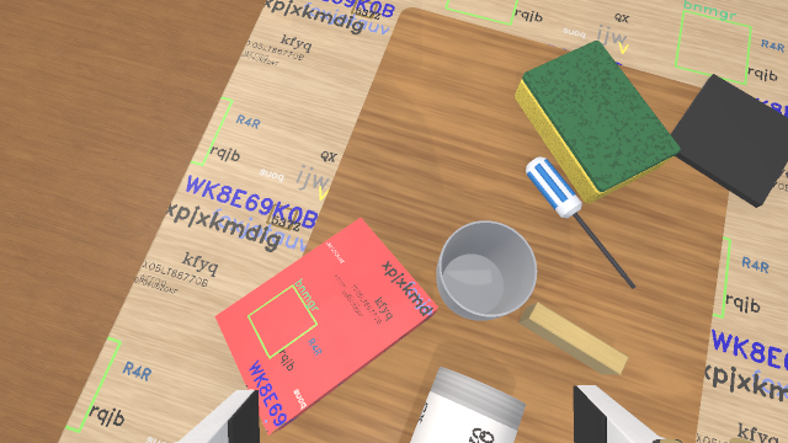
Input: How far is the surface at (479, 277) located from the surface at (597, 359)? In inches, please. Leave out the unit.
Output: 3.4
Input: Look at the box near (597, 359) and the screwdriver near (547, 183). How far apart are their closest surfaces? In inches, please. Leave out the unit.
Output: 1.8
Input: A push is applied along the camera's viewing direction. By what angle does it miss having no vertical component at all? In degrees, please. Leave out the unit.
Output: 72
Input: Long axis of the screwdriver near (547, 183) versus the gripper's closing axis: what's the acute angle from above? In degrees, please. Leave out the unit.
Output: 58
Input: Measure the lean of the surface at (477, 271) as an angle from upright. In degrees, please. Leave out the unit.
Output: 90
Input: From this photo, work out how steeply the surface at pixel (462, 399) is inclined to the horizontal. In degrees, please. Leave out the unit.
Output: 25
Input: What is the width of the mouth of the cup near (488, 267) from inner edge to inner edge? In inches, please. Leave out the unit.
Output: 2.1
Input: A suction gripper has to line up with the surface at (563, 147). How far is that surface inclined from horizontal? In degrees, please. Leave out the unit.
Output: 89
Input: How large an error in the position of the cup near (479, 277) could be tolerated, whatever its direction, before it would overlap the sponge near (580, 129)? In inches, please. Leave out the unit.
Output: 2.9
